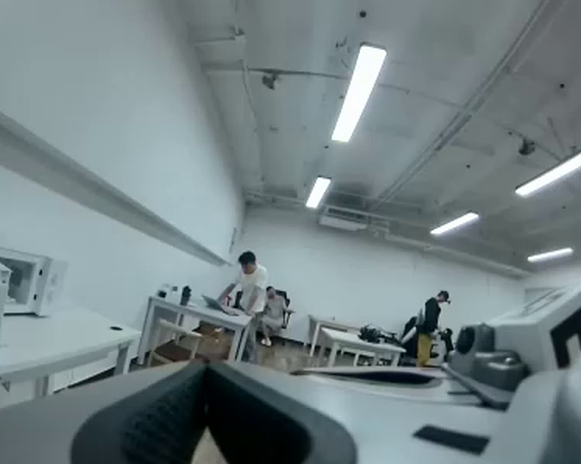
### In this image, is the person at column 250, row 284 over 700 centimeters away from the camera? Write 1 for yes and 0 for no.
0

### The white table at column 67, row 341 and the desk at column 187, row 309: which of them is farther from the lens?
the desk

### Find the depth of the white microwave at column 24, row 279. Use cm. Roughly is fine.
49 centimeters

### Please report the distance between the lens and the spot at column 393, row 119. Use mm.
2829 millimeters

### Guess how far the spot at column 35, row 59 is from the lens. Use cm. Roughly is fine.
42 centimeters

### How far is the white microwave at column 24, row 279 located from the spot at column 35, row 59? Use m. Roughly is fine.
0.88 meters

